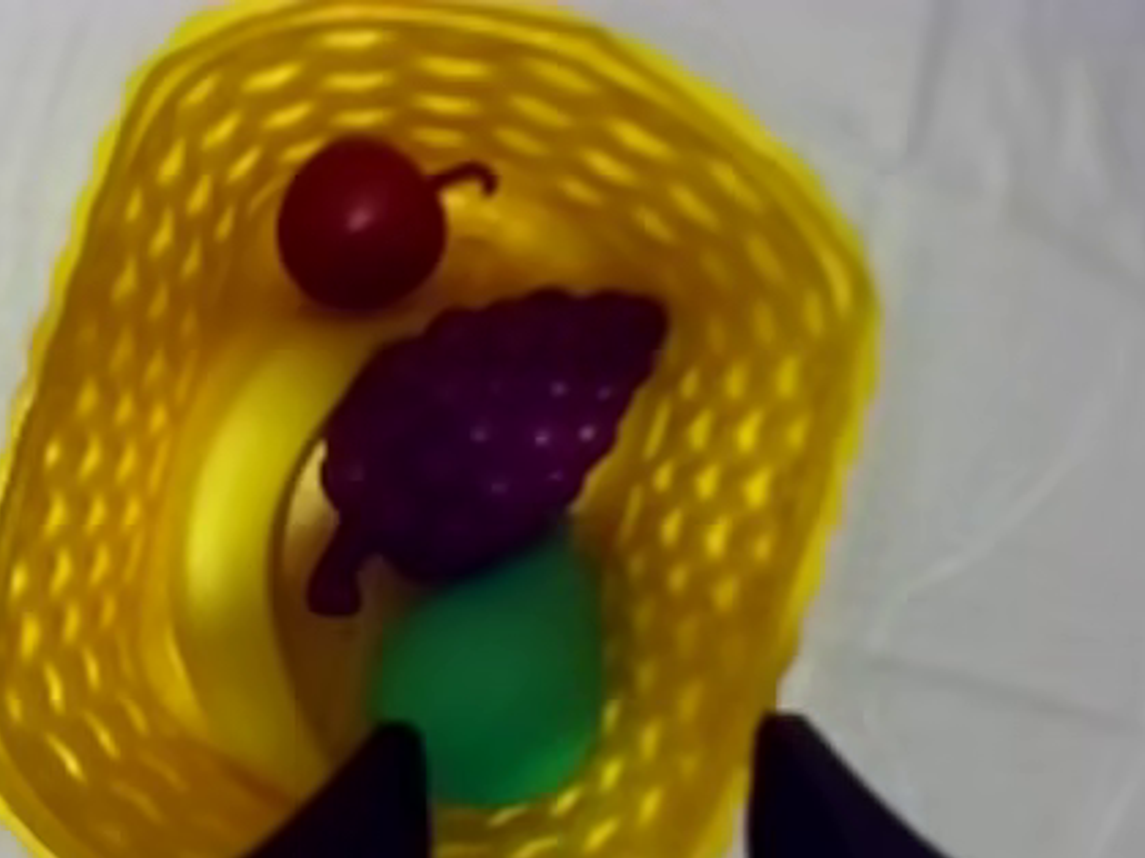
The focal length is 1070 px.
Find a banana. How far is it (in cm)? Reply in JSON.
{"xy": [239, 520], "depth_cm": 27.5}
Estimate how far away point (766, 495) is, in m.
0.27
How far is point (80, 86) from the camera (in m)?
0.27
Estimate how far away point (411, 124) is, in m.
0.26
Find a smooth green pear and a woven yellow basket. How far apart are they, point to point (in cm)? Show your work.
Smooth green pear: at (490, 670), depth ≈ 26.0 cm
Woven yellow basket: at (780, 411), depth ≈ 26.8 cm
Gap in the image plane ≈ 9.7 cm
Depth gap = 26.8 - 26.0 = 0.8 cm
Distance = √(gap in the image plane² + depth gap²) = √(9.7² + 0.8²) = 9.7 cm
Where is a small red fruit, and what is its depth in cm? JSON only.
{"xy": [356, 228], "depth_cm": 25.5}
